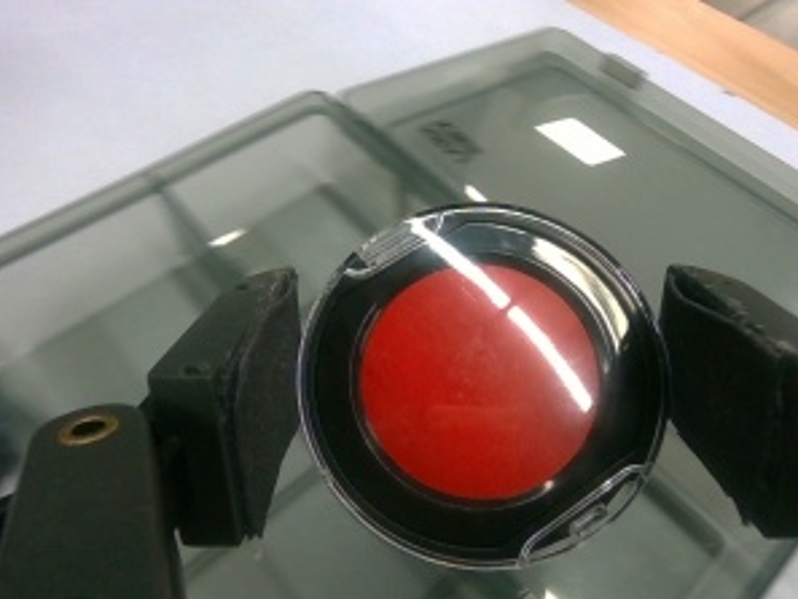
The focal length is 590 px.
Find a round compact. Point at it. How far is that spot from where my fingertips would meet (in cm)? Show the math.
Where the fingertips would meet: at (483, 356), depth ≈ 11.2 cm
Round compact: at (482, 366), depth ≈ 8.4 cm
Forward = object depth - fingertip depth = 8.4 - 11.2 = -2.8 cm
Right of the fingertips ≈ -0.2 cm
Down from the fingertips ≈ 0.0 cm
Straight-line distance = √(forward² + right² + down²) = √((-2.8)² + (-0.2)² + 0.0²) = 2.8 cm
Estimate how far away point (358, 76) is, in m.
0.277
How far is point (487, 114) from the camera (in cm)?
26.2
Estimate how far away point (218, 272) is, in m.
0.209
